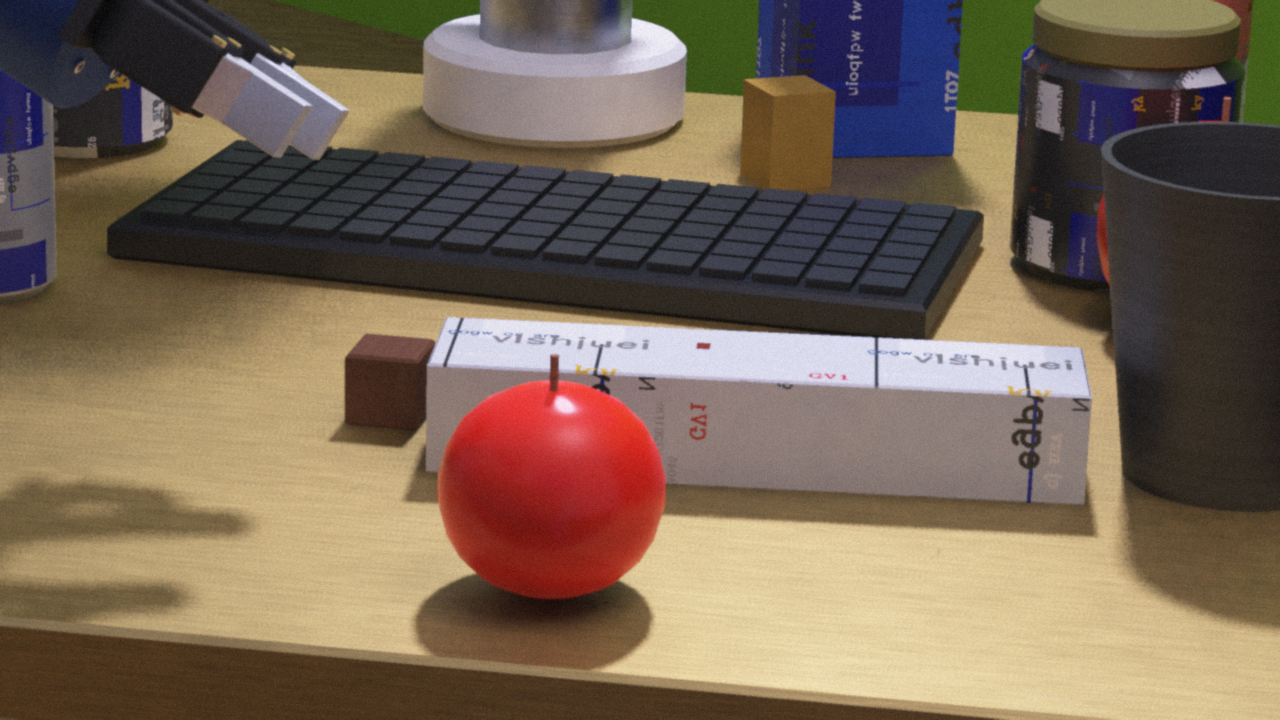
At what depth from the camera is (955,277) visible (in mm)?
1237

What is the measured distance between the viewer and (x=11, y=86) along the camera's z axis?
116.7 centimetres

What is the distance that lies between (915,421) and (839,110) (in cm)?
39.9

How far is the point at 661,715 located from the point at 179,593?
143 millimetres

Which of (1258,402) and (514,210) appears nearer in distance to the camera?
(1258,402)

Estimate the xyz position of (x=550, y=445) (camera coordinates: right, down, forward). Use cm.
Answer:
(-2.4, 2.3, 92.2)

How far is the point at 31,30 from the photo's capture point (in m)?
0.99

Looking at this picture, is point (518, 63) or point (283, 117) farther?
point (518, 63)

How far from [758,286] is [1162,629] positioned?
287 mm

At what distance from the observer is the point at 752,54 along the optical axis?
459.8 centimetres

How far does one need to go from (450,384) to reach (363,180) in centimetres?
27.8

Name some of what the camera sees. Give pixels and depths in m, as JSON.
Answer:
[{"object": "block", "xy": [787, 132], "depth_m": 1.359}, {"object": "box", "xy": [800, 405], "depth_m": 1.029}]

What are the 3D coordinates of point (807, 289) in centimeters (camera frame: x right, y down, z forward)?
(5.8, -2.4, 119.0)

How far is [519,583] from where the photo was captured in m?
0.93

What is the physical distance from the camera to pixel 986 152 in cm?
143.3

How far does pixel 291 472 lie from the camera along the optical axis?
1.04 m

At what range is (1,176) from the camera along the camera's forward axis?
117.5cm

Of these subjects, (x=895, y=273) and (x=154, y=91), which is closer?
(x=154, y=91)
